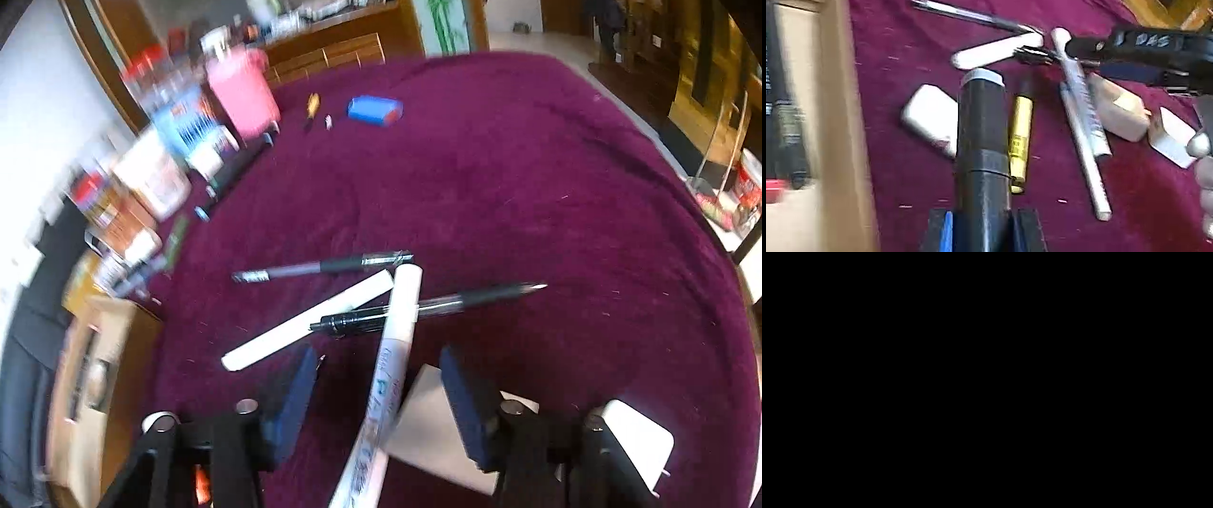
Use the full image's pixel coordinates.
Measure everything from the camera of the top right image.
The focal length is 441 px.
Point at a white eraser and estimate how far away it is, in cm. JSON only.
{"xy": [929, 117], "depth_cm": 25.2}
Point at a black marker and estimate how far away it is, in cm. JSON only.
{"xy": [982, 168], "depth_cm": 12.4}
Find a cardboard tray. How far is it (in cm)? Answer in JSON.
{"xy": [843, 81], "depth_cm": 20.9}
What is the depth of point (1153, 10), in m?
2.35
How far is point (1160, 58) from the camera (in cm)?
27.3
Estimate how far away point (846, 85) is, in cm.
20.6
